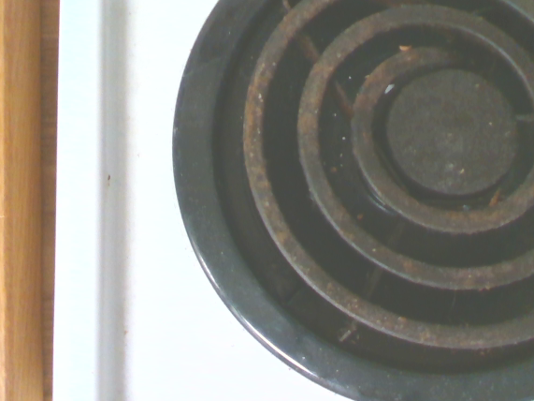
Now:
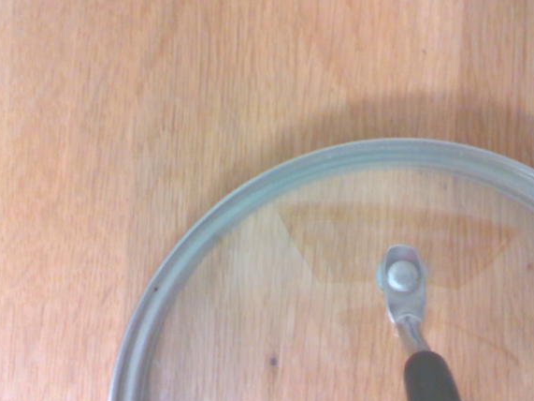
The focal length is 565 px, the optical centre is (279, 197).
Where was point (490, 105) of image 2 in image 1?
out of view
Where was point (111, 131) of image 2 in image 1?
out of view
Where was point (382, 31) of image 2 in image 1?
out of view
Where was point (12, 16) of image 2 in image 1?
out of view
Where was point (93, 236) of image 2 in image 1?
out of view
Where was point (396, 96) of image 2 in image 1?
out of view
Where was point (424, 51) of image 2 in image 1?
out of view
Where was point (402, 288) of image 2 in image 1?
out of view
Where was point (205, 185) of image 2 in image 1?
out of view
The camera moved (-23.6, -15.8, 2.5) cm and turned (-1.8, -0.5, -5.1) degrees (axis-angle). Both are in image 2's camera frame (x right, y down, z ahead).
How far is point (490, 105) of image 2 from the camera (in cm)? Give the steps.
Match in image 1: out of view, so can't triangulate
Depth ≈ 18.0 cm
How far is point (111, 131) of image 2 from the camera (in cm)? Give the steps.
Match in image 1: out of view, so can't triangulate
Depth ≈ 18.3 cm
